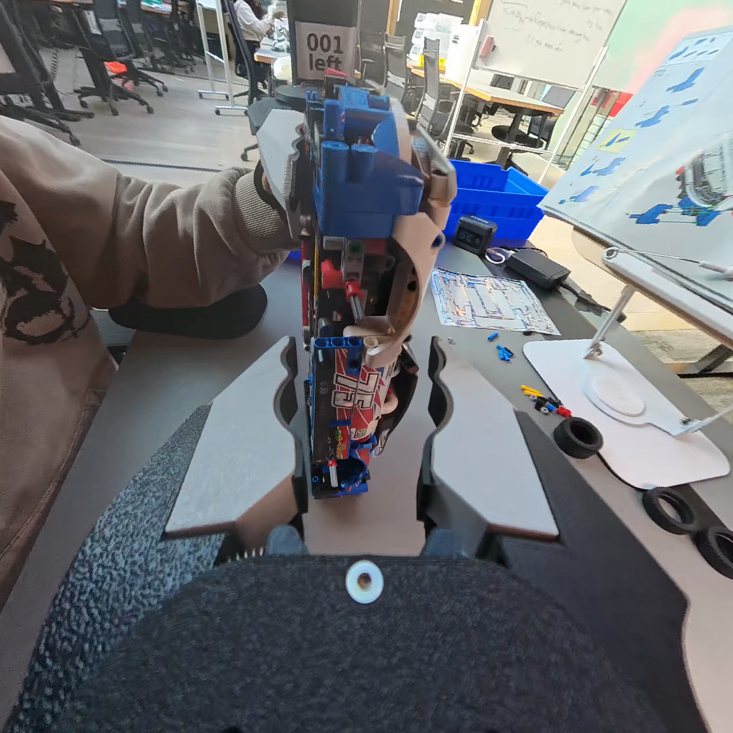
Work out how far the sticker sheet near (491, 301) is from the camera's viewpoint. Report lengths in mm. 539 millimeters
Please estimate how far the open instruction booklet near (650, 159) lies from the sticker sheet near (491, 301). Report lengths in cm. 25.6 centimeters
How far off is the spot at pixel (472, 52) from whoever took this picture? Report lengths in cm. 224.3 centimeters
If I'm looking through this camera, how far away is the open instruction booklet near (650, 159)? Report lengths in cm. 31.2 centimeters
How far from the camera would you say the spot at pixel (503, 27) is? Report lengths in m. 2.164 meters
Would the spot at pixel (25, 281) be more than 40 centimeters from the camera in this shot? no
